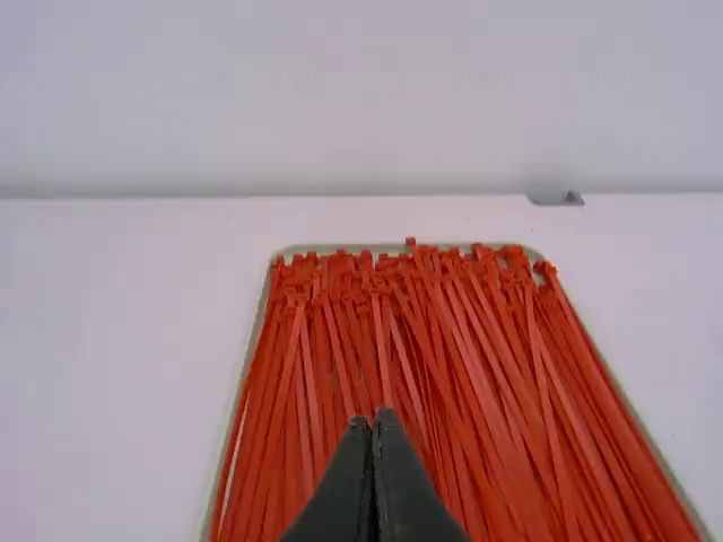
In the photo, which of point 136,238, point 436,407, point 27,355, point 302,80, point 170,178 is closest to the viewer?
point 436,407

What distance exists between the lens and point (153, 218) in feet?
1.628

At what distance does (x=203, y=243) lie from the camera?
455 mm

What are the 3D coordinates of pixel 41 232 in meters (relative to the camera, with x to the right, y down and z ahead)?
(-0.355, -0.047, 0.469)

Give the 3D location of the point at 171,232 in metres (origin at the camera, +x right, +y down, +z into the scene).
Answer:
(-0.216, -0.047, 0.473)

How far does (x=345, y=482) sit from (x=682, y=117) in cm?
64.5

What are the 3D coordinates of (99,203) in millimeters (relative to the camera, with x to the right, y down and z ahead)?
(-325, -86, 523)

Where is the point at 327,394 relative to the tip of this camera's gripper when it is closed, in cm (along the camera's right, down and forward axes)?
(-3.0, 4.5, 19.8)

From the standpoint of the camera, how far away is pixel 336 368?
0.313 m

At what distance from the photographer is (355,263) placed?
416 millimetres

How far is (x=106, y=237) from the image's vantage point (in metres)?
0.463

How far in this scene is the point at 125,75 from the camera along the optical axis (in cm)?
48.0

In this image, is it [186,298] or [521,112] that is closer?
[186,298]

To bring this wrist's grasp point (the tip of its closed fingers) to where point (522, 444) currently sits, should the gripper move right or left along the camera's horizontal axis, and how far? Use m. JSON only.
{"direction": "right", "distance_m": 0.090}

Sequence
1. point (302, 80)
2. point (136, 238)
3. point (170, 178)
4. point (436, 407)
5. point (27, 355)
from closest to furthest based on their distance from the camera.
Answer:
1. point (436, 407)
2. point (27, 355)
3. point (136, 238)
4. point (302, 80)
5. point (170, 178)

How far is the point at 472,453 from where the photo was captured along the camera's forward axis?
255 mm

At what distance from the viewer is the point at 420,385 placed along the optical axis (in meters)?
0.294

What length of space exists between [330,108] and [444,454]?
40.3 cm

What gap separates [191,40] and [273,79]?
9.2 centimetres

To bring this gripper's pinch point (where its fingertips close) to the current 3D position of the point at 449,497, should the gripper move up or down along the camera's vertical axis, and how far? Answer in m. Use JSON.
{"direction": "down", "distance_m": 0.085}

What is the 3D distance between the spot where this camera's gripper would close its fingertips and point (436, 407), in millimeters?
199

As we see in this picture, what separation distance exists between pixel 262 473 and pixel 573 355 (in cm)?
23.0

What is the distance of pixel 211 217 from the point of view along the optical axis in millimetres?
501

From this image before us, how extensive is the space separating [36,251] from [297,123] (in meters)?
0.305

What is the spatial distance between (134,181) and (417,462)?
587 millimetres

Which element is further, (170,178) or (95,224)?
(170,178)

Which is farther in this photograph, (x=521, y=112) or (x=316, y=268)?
(x=521, y=112)
